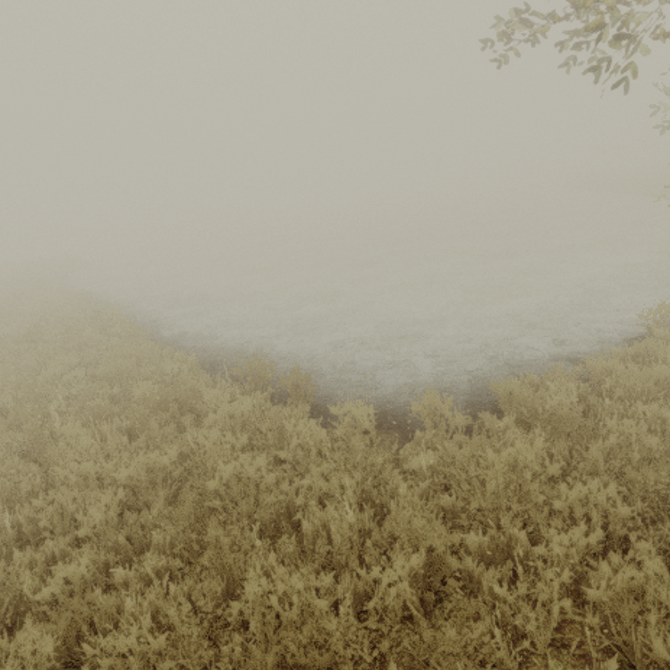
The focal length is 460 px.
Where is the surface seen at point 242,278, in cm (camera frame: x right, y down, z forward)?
(-414, -254, 2009)

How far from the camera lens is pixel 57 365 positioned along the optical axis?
885 cm

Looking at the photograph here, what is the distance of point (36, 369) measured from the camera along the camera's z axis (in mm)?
9283

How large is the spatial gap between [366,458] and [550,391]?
272 cm

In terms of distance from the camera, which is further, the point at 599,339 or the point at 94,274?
the point at 94,274

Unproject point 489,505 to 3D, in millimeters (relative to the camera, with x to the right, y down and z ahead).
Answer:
(1250, 1382, 4068)

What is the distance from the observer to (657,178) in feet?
105

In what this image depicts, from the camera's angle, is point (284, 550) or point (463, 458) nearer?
point (284, 550)

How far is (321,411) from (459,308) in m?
6.17

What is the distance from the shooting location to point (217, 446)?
4.78 meters

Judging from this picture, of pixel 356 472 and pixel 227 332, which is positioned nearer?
pixel 356 472

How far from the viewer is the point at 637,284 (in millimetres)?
11886

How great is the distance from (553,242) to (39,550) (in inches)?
835

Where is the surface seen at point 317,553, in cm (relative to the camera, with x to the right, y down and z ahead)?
(-16, 179, 400)

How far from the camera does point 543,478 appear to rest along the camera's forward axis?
4332 millimetres

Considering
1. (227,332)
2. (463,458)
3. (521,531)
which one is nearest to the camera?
(521,531)

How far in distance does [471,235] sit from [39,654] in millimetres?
26291

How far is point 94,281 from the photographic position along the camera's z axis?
2437 cm

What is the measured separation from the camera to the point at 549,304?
11251 mm

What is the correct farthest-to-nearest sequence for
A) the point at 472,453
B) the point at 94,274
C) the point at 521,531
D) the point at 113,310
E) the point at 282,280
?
1. the point at 94,274
2. the point at 282,280
3. the point at 113,310
4. the point at 472,453
5. the point at 521,531

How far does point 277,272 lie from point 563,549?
18260 millimetres

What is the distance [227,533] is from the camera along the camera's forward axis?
401 cm
